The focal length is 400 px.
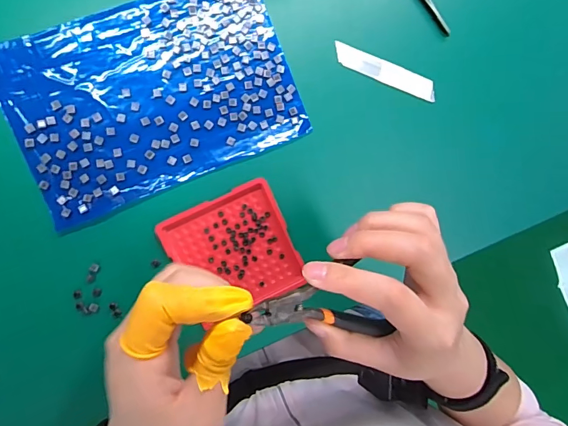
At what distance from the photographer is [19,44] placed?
31.9 cm

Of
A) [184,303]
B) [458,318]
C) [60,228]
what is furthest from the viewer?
[60,228]

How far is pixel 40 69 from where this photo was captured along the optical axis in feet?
1.06

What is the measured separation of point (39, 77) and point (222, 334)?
276 mm

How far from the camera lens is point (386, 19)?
38.4 cm

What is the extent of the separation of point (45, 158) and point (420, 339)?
309mm

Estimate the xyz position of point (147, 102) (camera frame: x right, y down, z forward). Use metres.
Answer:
(-0.114, -0.093, 0.337)

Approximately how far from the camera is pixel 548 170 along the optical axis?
33.99 inches

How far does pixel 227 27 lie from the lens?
34.4cm

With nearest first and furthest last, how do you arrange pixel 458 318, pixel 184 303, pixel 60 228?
1. pixel 184 303
2. pixel 458 318
3. pixel 60 228

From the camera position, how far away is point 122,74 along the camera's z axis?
335 mm

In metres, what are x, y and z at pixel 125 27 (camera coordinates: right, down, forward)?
(-0.131, -0.153, 0.332)

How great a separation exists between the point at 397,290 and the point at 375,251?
23 mm

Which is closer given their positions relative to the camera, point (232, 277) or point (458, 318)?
point (458, 318)

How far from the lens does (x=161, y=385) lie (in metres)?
0.18

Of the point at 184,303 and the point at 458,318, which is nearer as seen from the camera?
the point at 184,303

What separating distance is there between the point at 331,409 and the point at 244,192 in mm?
197

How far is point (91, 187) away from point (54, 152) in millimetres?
39

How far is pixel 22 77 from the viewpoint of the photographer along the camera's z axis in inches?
12.71

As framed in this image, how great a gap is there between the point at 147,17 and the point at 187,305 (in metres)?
0.27

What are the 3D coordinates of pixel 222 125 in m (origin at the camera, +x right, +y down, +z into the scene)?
(-0.053, -0.075, 0.345)

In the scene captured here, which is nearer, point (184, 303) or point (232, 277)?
point (184, 303)

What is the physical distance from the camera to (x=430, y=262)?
195mm
